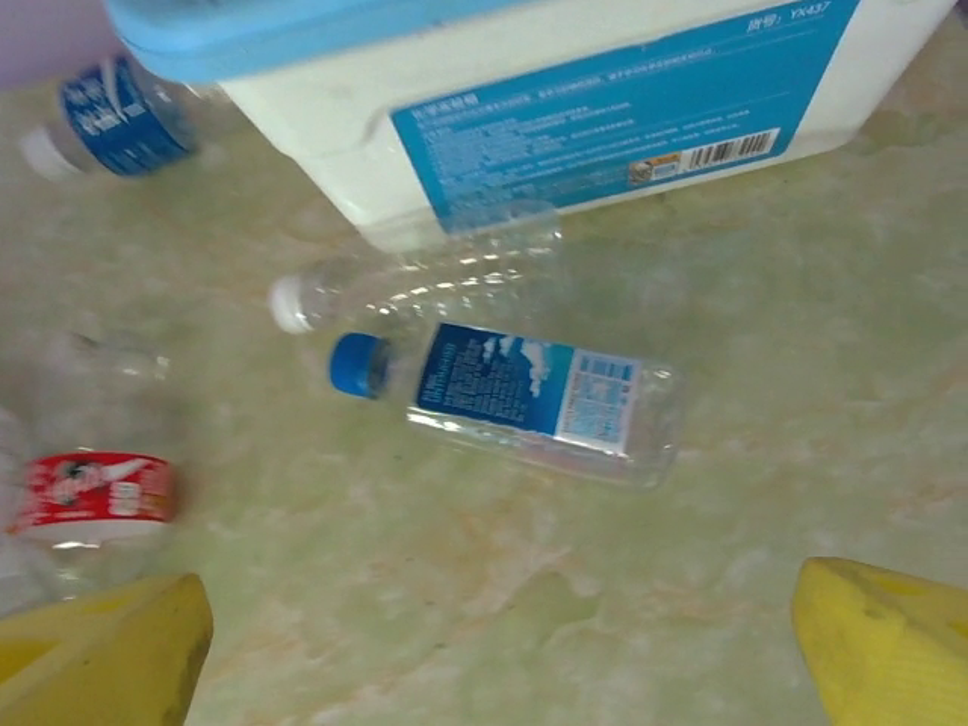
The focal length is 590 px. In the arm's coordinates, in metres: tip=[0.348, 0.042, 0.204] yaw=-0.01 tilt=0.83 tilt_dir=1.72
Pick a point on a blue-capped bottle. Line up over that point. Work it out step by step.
Blue-capped bottle: pixel (522, 395)
Spot straight below the gripper: (574, 599)
Gap right in the picture: about -0.012 m
Gap up in the picture: about 0.079 m
Picture right, in the arm's axes = (cos(yaw), sin(yaw)) = (cos(-0.01), sin(-0.01)) = (1.000, -0.010)
Picture up, in the arm's axes = (-sin(yaw), cos(yaw)) = (0.010, 1.000)
Move = gap right * picture right + gap up * picture up = -0.012 * (1.000, -0.010) + 0.079 * (0.010, 1.000) = (-0.011, 0.079) m
Goal = tip + move = (0.348, 0.042) + (-0.011, 0.079) = (0.337, 0.121) m
Distance to move = sqrt((-0.011)^2 + 0.079^2) = 0.080 m
Lined up before moving (within 0.02 m)? 0.080 >= 0.02, so no
